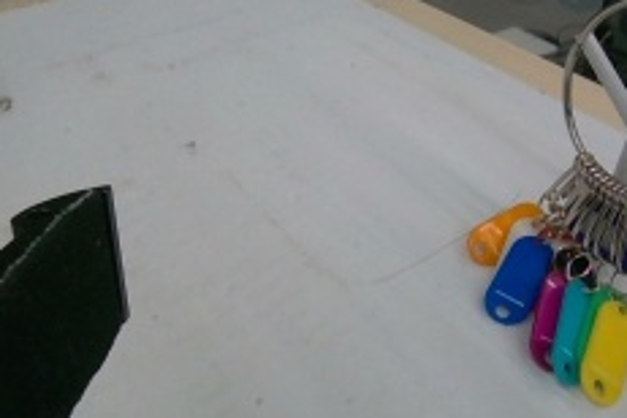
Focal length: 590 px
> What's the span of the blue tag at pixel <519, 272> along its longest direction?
around 4.6 centimetres
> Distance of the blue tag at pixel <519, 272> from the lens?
28.1 centimetres from the camera.
